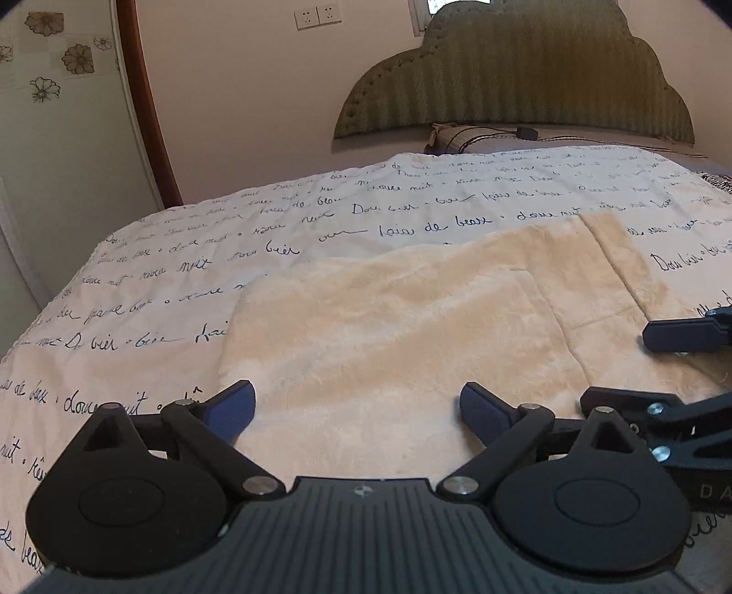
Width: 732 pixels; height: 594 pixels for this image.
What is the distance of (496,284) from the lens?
194 millimetres

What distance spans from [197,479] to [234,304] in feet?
0.75

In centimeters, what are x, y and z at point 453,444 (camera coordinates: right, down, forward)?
(3.8, 5.6, 12.8)

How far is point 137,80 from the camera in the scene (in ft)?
3.11

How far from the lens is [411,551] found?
45 mm

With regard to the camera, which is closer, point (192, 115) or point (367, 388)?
point (367, 388)

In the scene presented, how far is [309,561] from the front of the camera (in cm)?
4.2

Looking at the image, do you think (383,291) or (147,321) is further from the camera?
(147,321)

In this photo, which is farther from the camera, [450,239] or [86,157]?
[86,157]

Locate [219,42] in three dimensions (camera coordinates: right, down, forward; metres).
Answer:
(-0.567, -1.060, 0.965)

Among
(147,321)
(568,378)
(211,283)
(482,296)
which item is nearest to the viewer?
(568,378)

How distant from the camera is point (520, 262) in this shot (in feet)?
0.68

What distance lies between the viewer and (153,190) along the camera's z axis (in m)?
1.20

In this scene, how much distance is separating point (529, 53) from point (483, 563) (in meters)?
1.62

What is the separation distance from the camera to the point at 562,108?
1.14m

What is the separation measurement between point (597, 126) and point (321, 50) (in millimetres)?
1297

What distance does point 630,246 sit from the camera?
0.602 feet

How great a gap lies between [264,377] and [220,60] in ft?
4.67

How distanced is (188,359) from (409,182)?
1.259ft

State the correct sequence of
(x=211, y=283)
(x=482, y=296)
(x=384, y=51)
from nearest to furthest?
(x=482, y=296) < (x=211, y=283) < (x=384, y=51)

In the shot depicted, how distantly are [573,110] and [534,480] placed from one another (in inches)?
67.13

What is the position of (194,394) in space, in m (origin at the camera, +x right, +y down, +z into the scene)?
(-0.106, 0.055, 0.194)

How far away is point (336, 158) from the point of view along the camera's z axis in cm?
130.2
